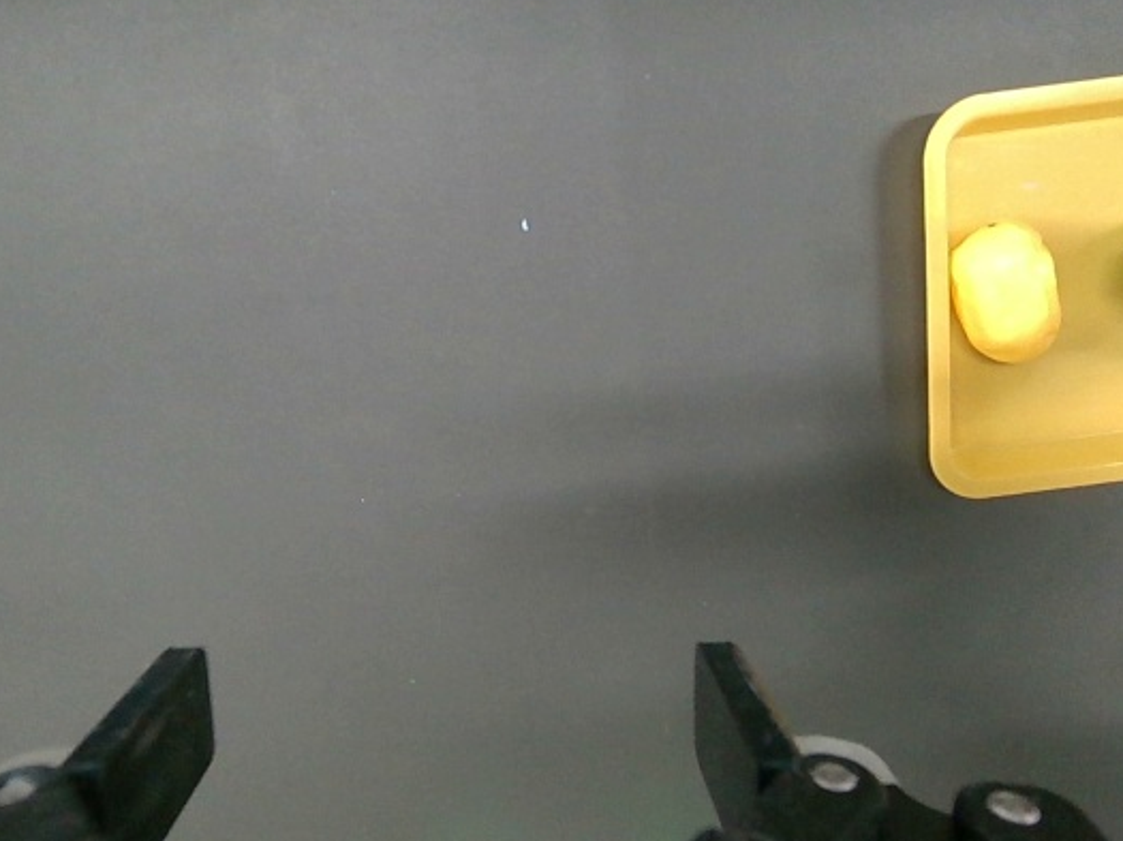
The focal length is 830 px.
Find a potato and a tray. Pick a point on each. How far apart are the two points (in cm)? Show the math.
Potato: pixel (1006, 302), depth ~ 50.8 cm
Tray: pixel (1079, 161), depth ~ 53.7 cm
Difference across the image ~ 11.6 cm
Depth difference = 53.7 - 50.8 = 2.9 cm
Distance = sqrt(difference across the image**2 + depth difference**2) = sqrt(11.6**2 + 2.9**2) = 12.0 cm
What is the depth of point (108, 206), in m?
0.542
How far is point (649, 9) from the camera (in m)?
0.519
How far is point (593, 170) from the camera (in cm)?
54.0
